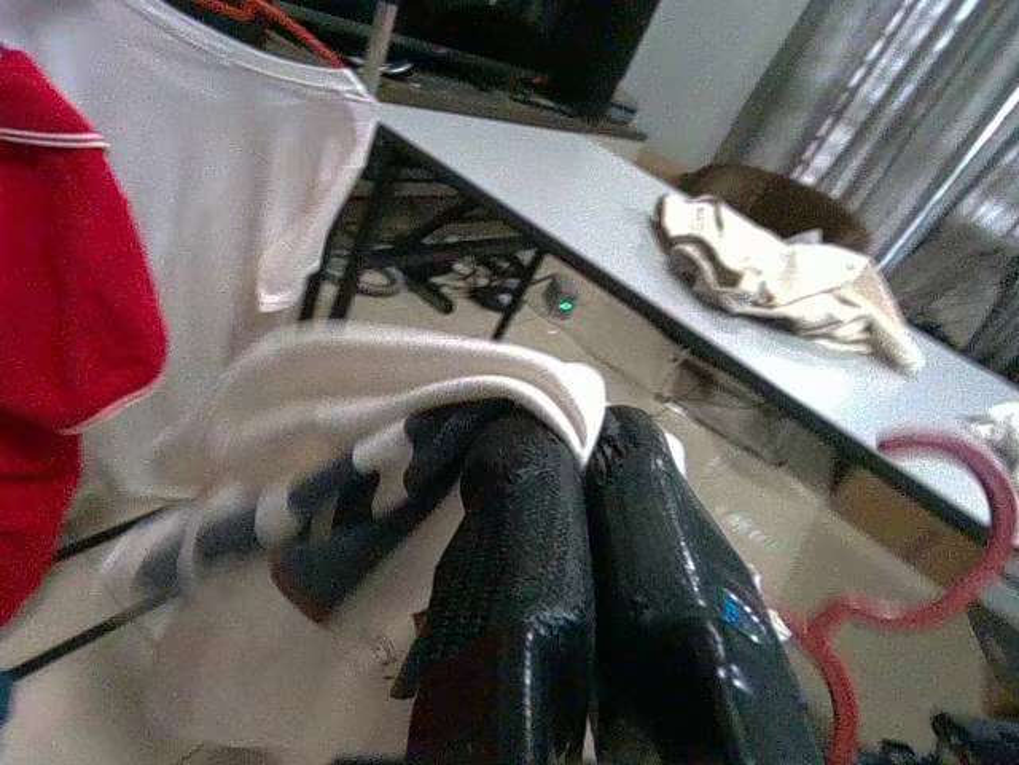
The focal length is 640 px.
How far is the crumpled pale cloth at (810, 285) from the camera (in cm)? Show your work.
True size ≈ 34.6 cm
Edges: (660, 232), (905, 319)
Size in the image = √((905 − 660)² + (319 − 232)²) = 260 px
Depth = focal length × true size / size in the image = 640 × 34.6 / 260 = 85.2 cm
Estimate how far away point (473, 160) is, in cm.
85.8
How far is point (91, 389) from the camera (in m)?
0.52
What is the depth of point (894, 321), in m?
0.84
